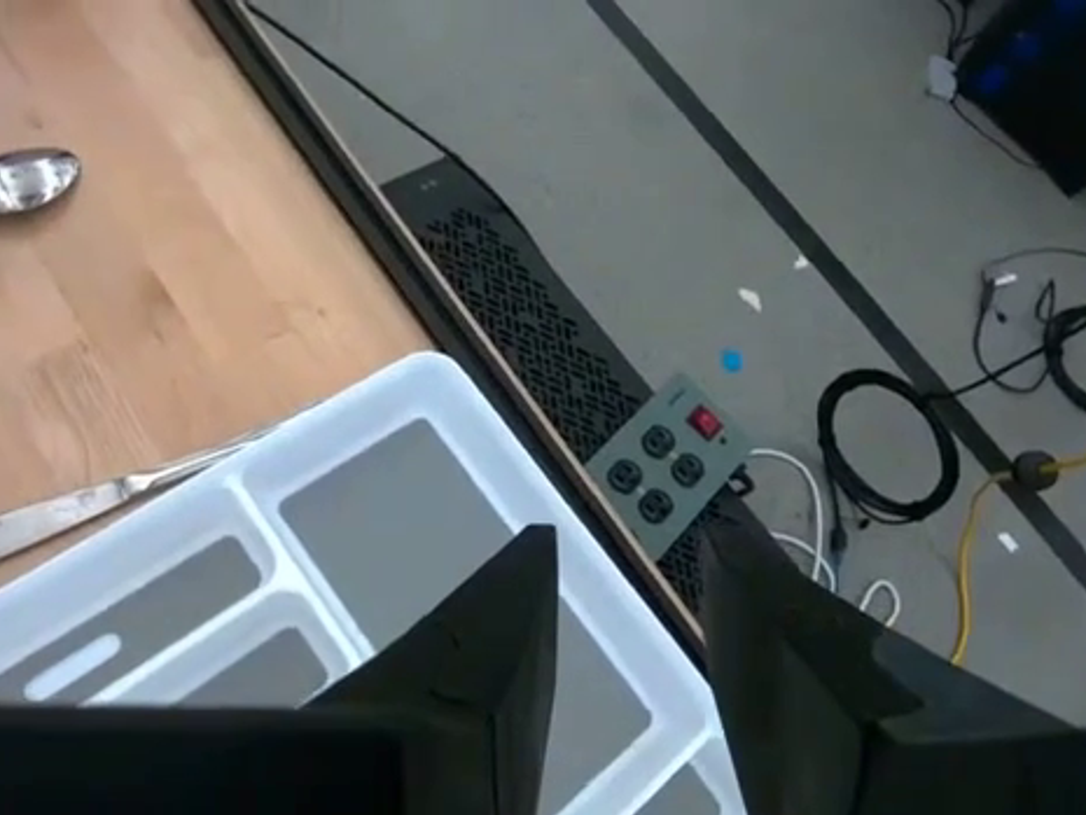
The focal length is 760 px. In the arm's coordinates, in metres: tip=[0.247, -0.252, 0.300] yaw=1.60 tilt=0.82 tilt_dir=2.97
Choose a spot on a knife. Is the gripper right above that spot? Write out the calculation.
Knife: at (3, 535)
Going straight down, the gripper lands at: (452, 715)
Gap right in the image ~ -0.220 m
Gap up in the image ~ 0.075 m
Image right, in the arm's axes = (cos(yaw), sin(yaw)) = (cos(1.60), sin(1.60)) = (-0.029, 1.000)
Image up, in the arm's axes = (-sin(yaw), cos(yaw)) = (-1.000, -0.029)
Move = gap right * image right + gap up * image up = -0.220 * (-0.029, 1.000) + 0.075 * (-1.000, -0.029) = (-0.069, -0.222) m
Goal = tip + move = (0.247, -0.252) + (-0.069, -0.222) = (0.178, -0.474) m
Length of the move = sqrt((-0.069)**2 + (-0.222)**2) = 0.232 m
Lined up (within 0.02 m)? 0.232 >= 0.02, so no
